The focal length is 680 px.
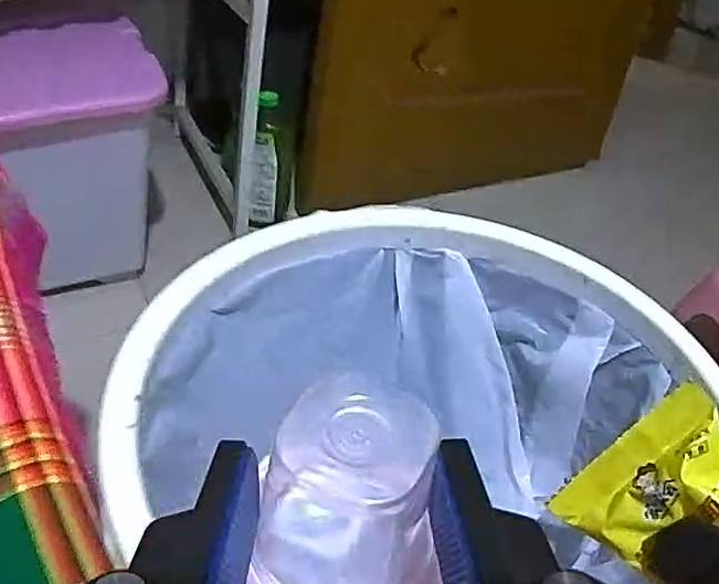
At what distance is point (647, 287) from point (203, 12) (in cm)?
98.6

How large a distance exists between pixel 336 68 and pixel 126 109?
358 mm

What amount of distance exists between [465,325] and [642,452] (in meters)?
0.167

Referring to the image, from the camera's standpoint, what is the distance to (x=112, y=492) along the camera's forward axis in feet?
0.585

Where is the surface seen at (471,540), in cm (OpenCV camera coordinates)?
(1.6, 3.5, 9.0)

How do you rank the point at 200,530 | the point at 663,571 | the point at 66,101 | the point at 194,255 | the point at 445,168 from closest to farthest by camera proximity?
1. the point at 200,530
2. the point at 663,571
3. the point at 66,101
4. the point at 194,255
5. the point at 445,168

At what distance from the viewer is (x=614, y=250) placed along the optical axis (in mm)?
1315

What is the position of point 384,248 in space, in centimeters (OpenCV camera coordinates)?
(1.2, -2.0, 31.3)

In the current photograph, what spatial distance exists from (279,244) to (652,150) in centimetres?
173.0

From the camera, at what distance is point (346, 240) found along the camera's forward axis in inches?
11.97

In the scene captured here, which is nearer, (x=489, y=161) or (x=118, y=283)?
(x=118, y=283)

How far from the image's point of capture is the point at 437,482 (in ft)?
0.369

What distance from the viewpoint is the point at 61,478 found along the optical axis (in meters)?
0.188

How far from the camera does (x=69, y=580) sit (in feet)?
0.531

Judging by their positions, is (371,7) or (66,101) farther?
(371,7)

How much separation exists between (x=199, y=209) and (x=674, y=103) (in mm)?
1769

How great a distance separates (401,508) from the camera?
129mm

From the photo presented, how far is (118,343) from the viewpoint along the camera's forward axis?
90.2 cm

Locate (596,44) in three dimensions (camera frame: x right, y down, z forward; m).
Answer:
(0.510, -0.528, 1.325)

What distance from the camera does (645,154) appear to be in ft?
5.648

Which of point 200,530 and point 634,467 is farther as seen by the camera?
point 634,467

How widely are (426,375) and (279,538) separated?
0.715 feet

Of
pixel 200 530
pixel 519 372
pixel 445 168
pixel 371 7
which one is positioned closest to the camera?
pixel 200 530
